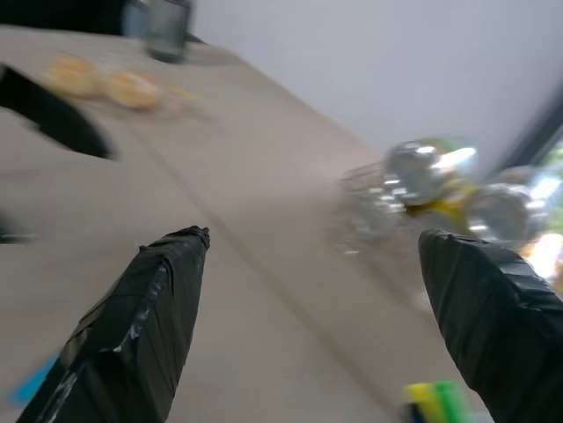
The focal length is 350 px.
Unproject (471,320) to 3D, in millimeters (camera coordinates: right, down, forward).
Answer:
(42, 23, 73)

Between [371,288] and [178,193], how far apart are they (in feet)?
0.737

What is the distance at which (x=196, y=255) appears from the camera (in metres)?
0.091

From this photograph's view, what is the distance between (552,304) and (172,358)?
73 millimetres

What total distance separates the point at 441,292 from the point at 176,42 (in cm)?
69.7

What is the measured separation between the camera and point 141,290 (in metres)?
0.063

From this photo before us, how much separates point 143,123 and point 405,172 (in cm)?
33.8

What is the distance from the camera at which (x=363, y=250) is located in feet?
1.215

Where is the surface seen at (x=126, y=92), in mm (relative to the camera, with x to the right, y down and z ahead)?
(-195, -153, 441)

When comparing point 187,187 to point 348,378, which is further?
point 187,187

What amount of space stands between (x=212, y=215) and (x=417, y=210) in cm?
20.3

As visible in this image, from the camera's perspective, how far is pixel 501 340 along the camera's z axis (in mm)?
65

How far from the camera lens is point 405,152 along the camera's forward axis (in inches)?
12.57

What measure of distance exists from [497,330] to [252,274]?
0.853 ft

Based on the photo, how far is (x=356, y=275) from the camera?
0.359 metres

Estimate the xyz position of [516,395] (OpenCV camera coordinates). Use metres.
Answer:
(0.043, 0.033, 0.062)

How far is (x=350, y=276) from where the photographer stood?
1.165 ft

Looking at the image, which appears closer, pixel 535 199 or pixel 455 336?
pixel 455 336

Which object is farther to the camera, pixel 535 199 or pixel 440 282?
pixel 535 199

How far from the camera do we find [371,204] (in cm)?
33.5

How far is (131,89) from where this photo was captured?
44.5cm

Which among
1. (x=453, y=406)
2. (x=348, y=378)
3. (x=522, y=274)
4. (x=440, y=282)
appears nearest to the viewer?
(x=522, y=274)

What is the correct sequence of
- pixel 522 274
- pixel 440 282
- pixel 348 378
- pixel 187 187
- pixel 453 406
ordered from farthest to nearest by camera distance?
1. pixel 187 187
2. pixel 348 378
3. pixel 453 406
4. pixel 440 282
5. pixel 522 274
